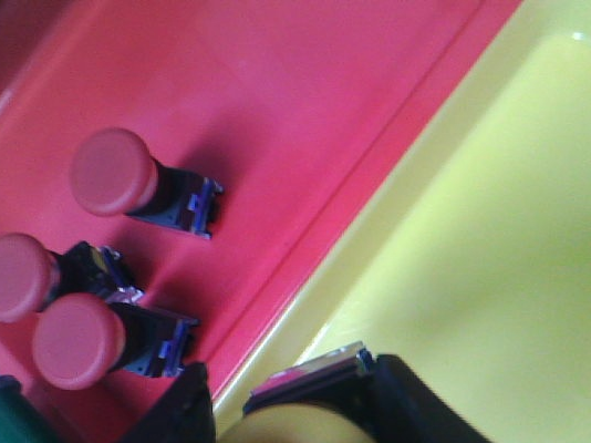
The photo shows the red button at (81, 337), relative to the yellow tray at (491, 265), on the left.
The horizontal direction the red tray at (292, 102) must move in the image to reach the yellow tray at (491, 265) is right.
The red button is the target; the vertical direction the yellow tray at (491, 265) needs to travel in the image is down.
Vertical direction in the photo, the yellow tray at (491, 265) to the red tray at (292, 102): up.
